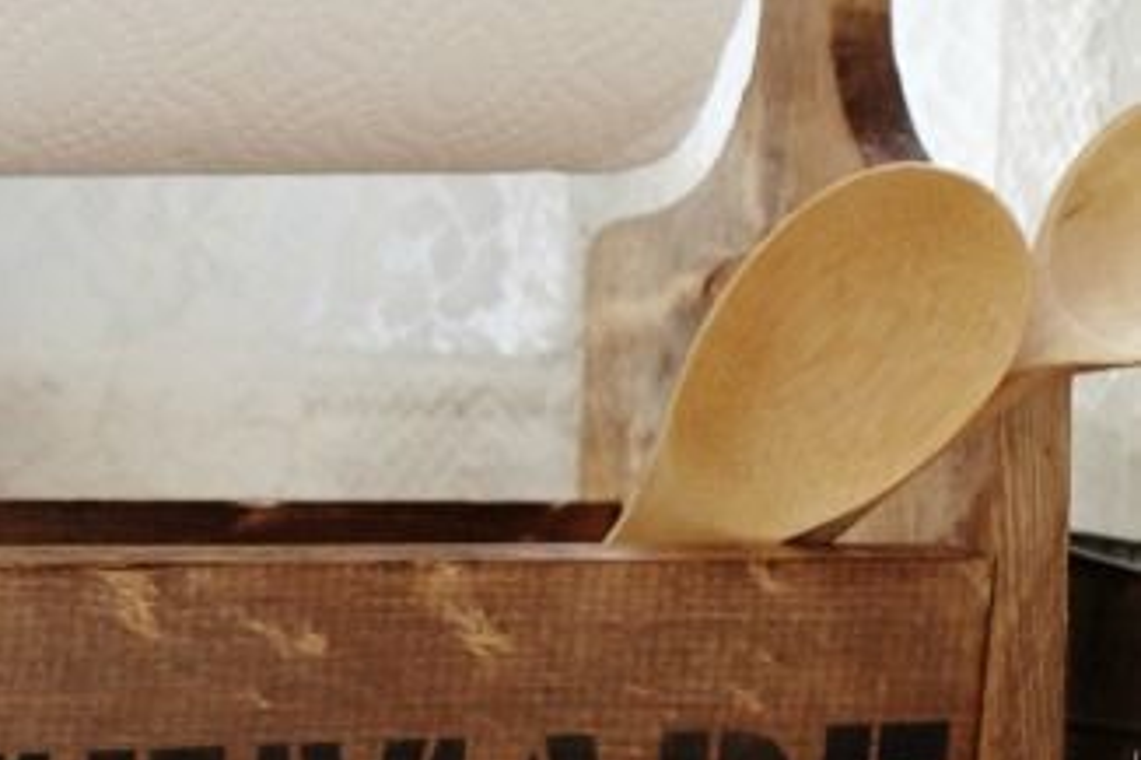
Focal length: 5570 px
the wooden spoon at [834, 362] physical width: 5.3 cm.
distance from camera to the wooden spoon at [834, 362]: 108.8 cm.
